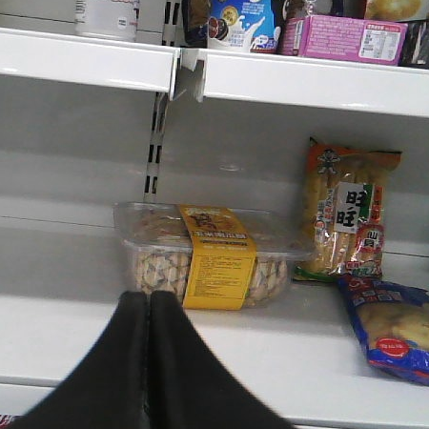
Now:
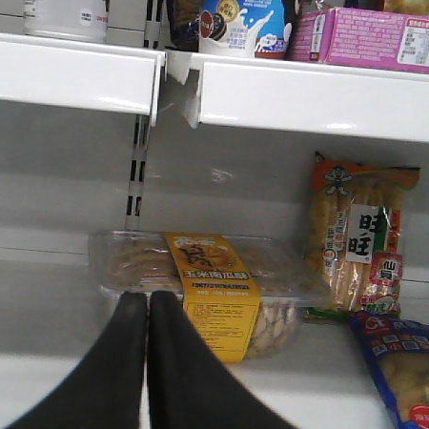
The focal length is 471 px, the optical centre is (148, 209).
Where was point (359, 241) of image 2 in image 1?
[346, 214]
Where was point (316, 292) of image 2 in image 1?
[304, 250]
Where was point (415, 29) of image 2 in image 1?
[372, 31]
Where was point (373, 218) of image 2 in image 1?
[358, 194]
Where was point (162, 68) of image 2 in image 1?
[178, 59]
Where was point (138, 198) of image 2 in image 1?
[155, 178]
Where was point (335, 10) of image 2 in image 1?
[310, 16]
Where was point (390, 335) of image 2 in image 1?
[369, 290]
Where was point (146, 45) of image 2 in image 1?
[164, 44]
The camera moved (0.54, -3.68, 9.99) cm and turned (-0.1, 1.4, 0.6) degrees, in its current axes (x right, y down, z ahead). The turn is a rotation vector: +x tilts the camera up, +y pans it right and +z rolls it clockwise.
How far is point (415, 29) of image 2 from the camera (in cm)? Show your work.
In image 1: (372, 31)
Lens distortion: small
Corrected for the turn = (372, 31) rotated by (0.1, -1.4, -0.6) degrees = (356, 30)
Shift in x = 356 − 415 = -59 px
Pixels from centre = 356 − 148 = 208 px
Depth = (focal length × move right − pixels from centre × move ahead) / shift = (471 × 0.54 − 208 × 9.99) / (-59) = (254.34 − 2077.92) / (-59) = -1823.58 / (-59) = 30.9 cm
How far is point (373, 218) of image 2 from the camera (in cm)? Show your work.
In image 1: (358, 194)
Lens distortion: small
Corrected for the turn = (358, 194) rotated by (0.1, -1.4, -0.6) degrees = (344, 191)
Shift in x = 344 − 373 = -29 px
Pixels from centre = 344 − 148 = 196 px
Depth = (focal length × move right − pixels from centre × move ahead) / shift = (471 × 0.54 − 196 × 9.99) / (-29) = (254.34 − 1958.04) / (-29) = -1703.7 / (-29) = 58.7 cm
